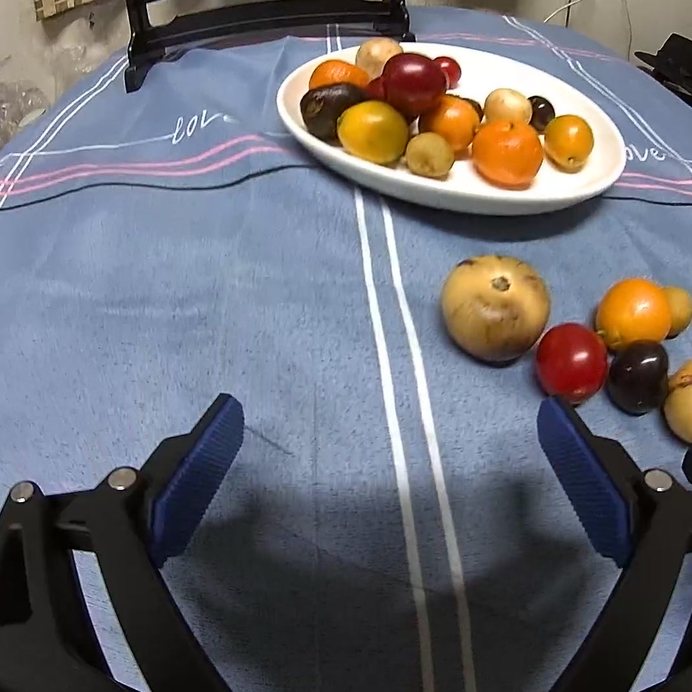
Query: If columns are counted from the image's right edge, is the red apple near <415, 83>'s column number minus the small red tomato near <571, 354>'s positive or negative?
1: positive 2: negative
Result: 1
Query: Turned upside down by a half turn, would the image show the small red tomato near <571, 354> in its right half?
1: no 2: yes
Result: 1
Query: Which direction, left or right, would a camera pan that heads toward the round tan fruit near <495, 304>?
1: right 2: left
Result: 1
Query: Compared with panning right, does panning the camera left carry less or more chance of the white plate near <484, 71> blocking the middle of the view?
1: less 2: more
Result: 1
